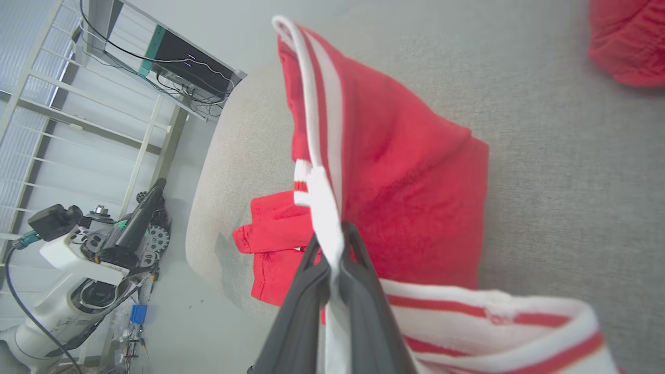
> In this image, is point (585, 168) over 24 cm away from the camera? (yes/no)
No.
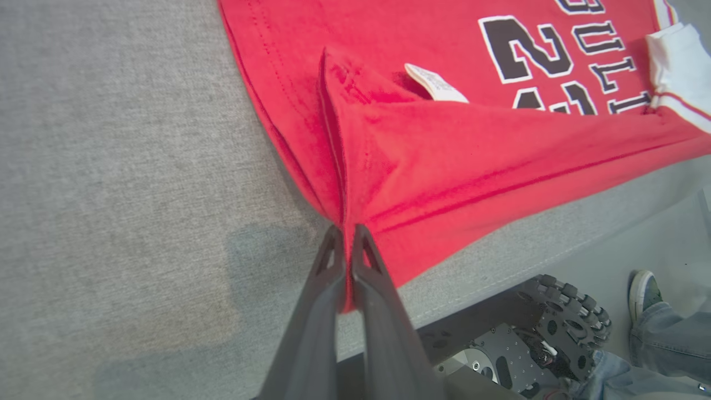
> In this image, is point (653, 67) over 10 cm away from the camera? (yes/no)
Yes.
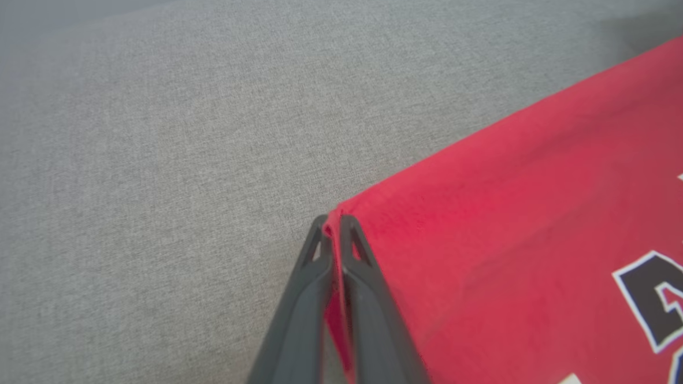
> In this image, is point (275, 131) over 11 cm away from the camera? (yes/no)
Yes.
